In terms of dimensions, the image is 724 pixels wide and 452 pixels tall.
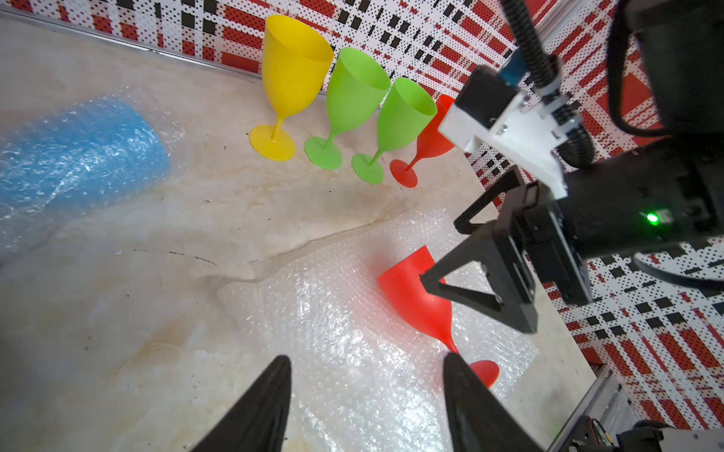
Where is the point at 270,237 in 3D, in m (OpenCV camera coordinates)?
(-0.130, 0.017, 0.345)

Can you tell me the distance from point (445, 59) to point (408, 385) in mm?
710

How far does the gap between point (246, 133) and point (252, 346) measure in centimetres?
30.7

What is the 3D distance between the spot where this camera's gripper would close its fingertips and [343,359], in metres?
0.23

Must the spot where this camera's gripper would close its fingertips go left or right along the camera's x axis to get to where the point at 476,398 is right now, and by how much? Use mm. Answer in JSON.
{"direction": "right", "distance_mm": 31}

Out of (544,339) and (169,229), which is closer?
(169,229)

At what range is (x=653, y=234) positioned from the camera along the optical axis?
137 millimetres

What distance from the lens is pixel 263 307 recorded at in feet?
0.97

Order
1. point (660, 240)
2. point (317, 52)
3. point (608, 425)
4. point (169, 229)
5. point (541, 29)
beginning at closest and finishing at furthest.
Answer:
1. point (660, 240)
2. point (169, 229)
3. point (317, 52)
4. point (608, 425)
5. point (541, 29)

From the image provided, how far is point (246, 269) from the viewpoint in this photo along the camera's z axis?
1.014 feet

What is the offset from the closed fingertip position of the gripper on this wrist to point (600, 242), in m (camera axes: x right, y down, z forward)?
(0.141, -0.040, 0.057)

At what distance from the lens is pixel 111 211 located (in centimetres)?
27.0

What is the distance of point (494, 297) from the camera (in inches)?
7.07

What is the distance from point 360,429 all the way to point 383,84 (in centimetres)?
42.7

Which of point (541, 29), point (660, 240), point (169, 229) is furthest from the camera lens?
point (541, 29)

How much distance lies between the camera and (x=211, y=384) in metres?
0.24

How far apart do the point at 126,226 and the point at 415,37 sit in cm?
64.4

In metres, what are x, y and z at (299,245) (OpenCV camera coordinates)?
(-0.094, 0.029, 0.360)

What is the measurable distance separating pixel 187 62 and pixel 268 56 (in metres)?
0.23

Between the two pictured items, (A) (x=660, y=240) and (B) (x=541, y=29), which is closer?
(A) (x=660, y=240)

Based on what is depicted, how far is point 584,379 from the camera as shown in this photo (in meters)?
0.54

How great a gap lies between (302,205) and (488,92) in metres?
0.30

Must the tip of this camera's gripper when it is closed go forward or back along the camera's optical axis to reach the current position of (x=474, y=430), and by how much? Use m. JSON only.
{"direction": "back", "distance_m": 0.026}

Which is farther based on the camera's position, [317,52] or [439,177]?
[439,177]

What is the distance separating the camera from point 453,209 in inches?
24.14

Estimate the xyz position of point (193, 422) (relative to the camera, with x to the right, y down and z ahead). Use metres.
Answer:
(-0.152, 0.164, 0.223)

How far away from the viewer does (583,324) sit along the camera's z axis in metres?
0.64
